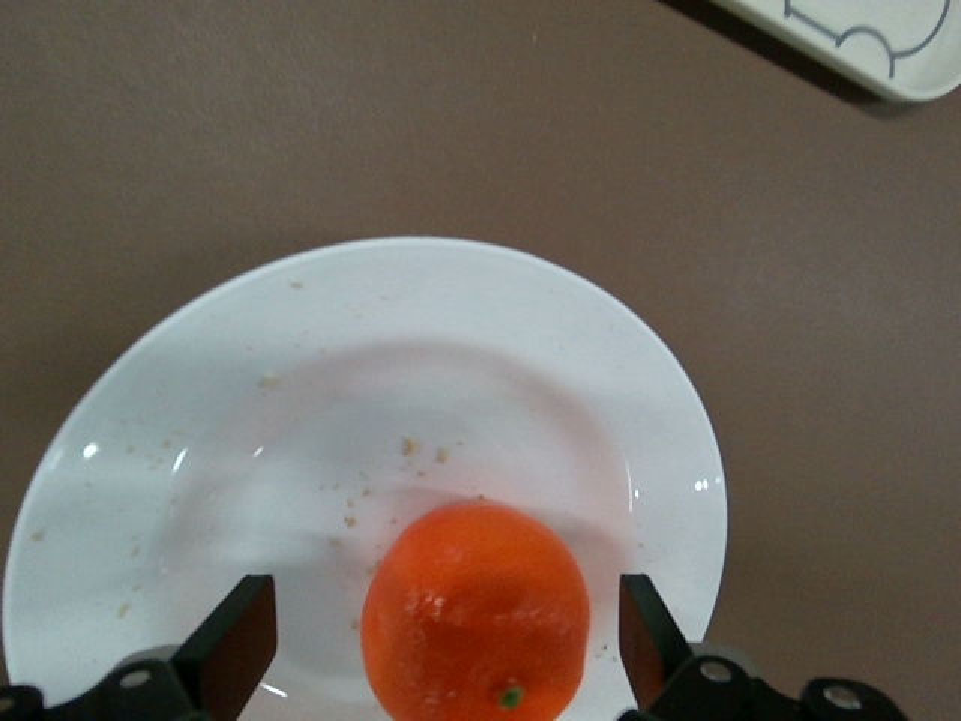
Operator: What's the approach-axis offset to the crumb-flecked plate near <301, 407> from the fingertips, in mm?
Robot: It's 24 mm.
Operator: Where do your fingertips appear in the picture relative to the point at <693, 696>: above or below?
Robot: In the picture, the fingertips are above the point at <693, 696>.
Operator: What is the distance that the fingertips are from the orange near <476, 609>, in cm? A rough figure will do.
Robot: The fingertips are 1 cm from the orange near <476, 609>.
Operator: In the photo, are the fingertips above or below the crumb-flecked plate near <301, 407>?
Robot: In the photo, the fingertips are below the crumb-flecked plate near <301, 407>.
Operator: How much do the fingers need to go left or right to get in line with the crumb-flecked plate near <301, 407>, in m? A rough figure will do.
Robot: Best guess: 0.05 m to the left.
